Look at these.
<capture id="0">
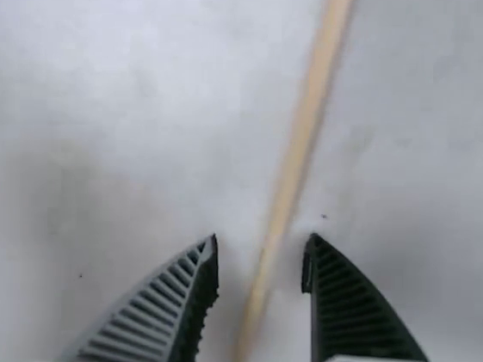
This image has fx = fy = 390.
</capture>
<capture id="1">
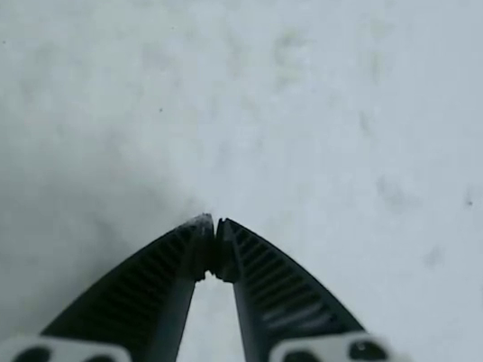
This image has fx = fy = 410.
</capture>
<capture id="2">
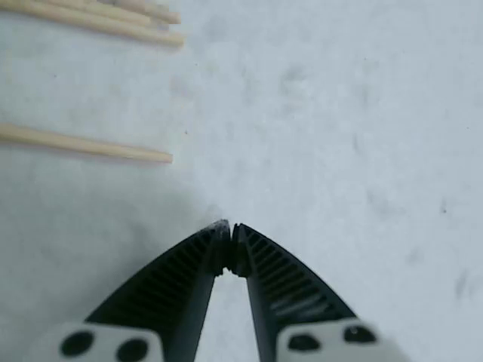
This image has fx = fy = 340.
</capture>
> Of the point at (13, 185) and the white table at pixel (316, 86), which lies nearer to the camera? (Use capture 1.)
the point at (13, 185)
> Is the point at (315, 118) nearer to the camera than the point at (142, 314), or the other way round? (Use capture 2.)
the point at (142, 314)
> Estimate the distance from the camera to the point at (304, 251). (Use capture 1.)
16.0 cm
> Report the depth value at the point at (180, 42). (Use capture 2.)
15.0 cm
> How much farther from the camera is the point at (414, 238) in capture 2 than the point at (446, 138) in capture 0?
7.0 cm
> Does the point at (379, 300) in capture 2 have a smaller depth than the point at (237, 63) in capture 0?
nope
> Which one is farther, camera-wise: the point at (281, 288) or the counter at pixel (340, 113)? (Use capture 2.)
the counter at pixel (340, 113)
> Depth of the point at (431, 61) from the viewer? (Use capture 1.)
19.3 cm
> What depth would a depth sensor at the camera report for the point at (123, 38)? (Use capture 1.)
14.3 cm
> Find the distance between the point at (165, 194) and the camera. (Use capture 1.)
14.3 cm
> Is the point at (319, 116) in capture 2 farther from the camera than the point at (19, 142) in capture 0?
yep
